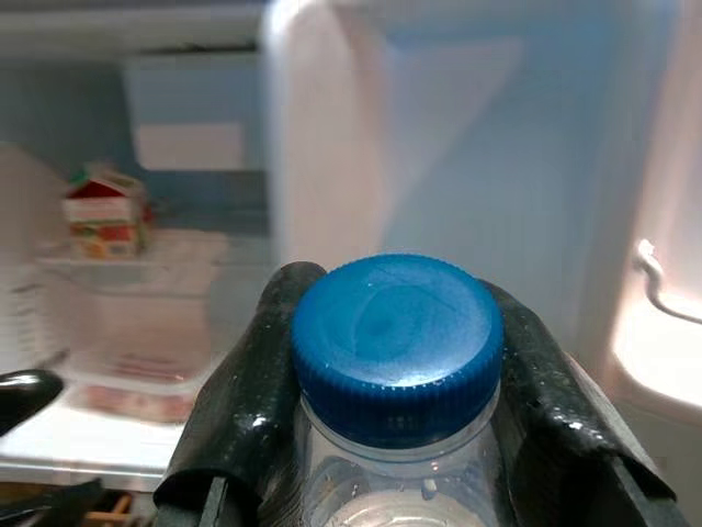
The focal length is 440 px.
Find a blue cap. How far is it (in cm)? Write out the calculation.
Pixel: (398, 332)
Endpoints: (294, 351), (500, 351)
Size in pixels = 500 - 294 = 206 px
Physical size ~ 2.9 cm
Distance = focal length * physical size / size in pixels = 440 * 2.9 / 206 = 6.2 cm
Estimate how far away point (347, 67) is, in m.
0.22
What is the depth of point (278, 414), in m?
0.06
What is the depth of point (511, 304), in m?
0.08
